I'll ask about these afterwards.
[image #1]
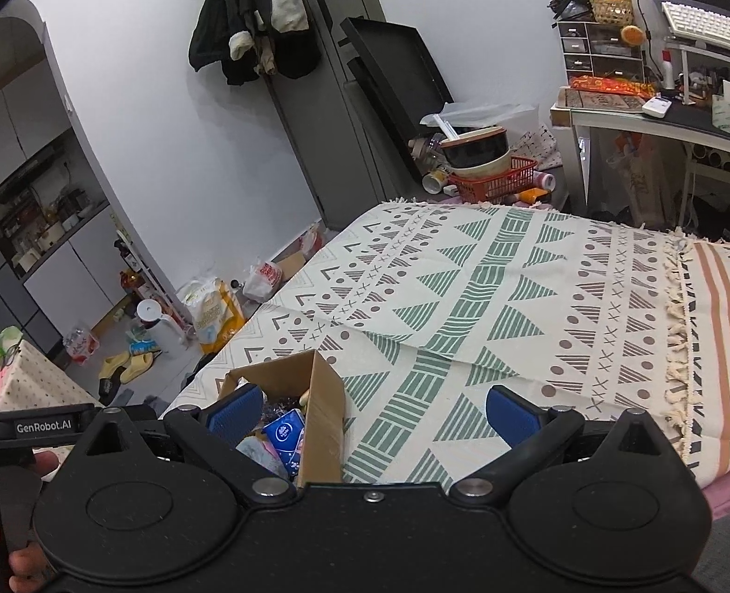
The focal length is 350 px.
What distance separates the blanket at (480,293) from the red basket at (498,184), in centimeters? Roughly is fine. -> 33 cm
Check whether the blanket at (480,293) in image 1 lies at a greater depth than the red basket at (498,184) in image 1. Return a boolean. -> False
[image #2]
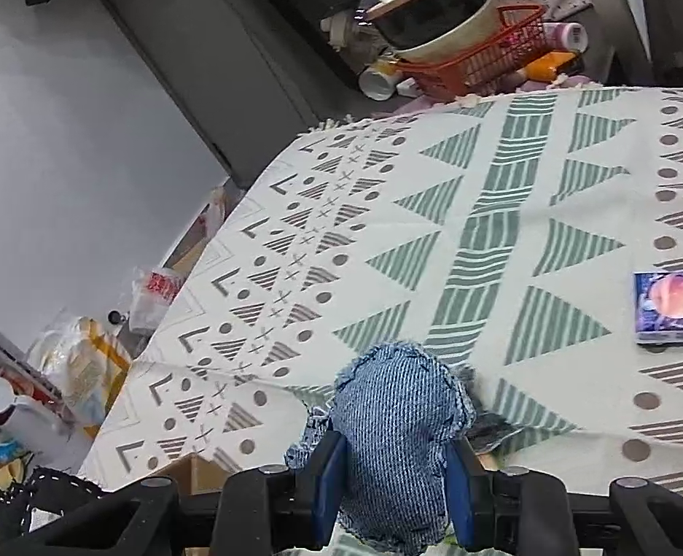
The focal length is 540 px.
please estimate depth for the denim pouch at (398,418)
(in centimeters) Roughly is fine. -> 13 cm
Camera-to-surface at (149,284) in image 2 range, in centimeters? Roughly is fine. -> 149 cm
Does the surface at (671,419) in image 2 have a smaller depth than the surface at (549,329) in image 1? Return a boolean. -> True
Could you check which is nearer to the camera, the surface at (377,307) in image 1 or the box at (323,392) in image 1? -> The box at (323,392) in image 1
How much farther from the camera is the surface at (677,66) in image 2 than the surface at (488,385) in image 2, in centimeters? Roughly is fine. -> 45 cm
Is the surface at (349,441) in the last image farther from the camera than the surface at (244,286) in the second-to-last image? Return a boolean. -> False
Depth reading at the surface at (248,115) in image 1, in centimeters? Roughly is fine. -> 146 cm
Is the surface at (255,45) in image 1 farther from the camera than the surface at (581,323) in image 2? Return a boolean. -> True
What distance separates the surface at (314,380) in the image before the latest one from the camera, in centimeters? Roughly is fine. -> 39 cm
